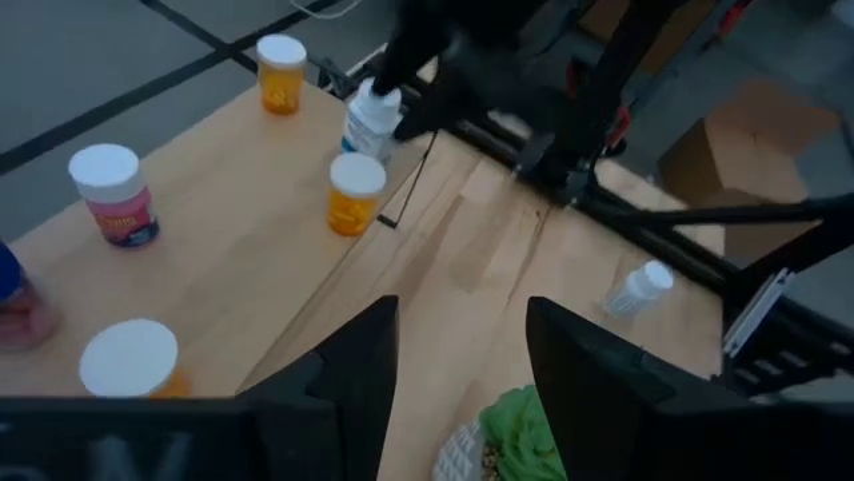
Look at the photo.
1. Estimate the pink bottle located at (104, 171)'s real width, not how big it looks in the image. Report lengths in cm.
Approx. 3.9 cm.
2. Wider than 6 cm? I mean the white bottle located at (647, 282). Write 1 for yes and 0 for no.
0
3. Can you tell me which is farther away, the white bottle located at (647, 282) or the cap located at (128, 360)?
The white bottle.
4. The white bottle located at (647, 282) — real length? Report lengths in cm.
Approx. 10.2 cm.
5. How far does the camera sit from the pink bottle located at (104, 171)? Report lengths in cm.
Approx. 27.6 cm.
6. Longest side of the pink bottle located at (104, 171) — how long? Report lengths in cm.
Approx. 8.1 cm.
